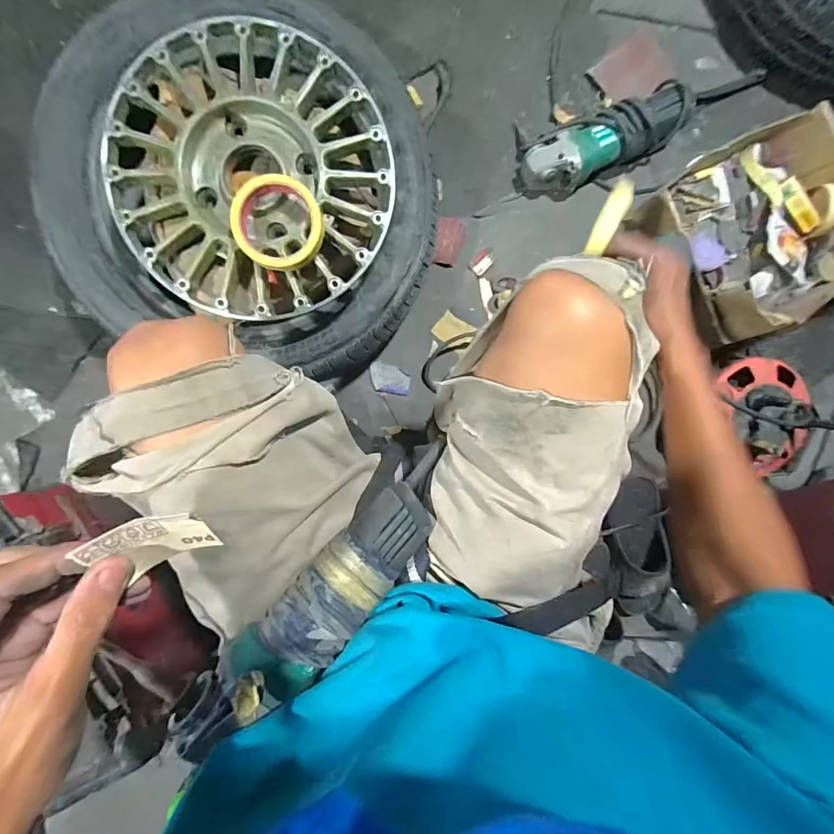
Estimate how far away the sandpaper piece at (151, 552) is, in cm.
20.9
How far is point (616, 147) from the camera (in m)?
0.602
